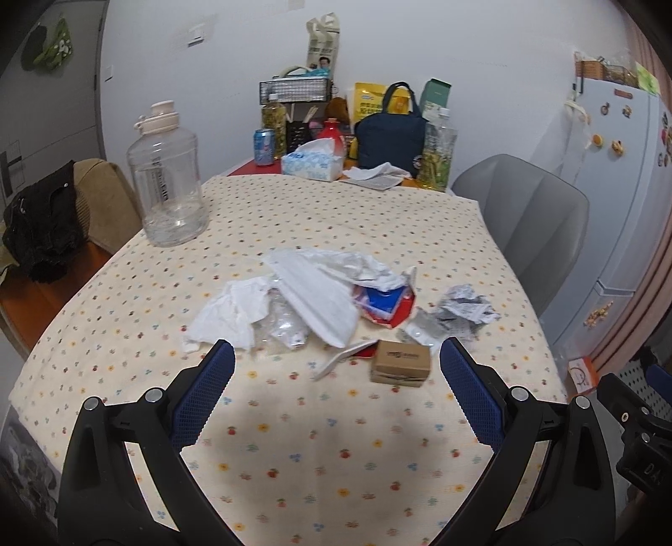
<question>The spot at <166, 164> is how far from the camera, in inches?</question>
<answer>11.4</answer>
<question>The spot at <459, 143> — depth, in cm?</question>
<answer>91.2</answer>
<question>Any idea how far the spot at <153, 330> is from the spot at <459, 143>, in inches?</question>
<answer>45.9</answer>
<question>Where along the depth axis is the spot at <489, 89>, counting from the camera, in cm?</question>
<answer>74.0</answer>
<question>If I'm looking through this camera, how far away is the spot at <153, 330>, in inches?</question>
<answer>8.8</answer>
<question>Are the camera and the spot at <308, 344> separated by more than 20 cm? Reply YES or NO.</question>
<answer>YES</answer>
